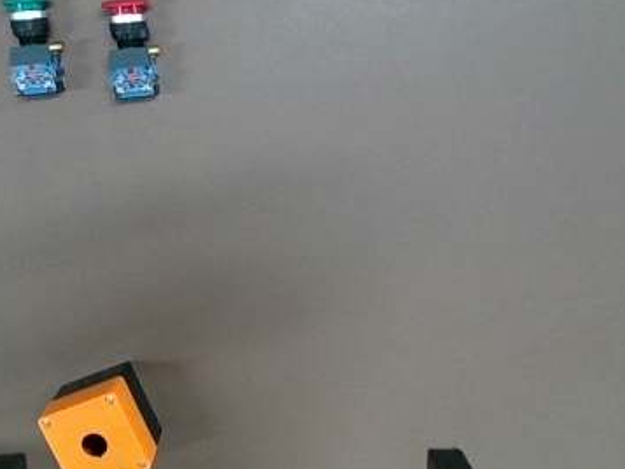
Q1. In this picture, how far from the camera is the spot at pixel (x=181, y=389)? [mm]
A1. 626 mm

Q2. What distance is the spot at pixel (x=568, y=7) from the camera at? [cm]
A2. 56.2 cm

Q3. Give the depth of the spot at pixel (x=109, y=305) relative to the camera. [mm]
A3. 603 mm

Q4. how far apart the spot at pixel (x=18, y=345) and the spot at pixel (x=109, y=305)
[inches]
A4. 3.7 in

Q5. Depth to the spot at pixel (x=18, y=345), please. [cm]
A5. 60.7 cm

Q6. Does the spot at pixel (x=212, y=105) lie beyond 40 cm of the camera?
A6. yes

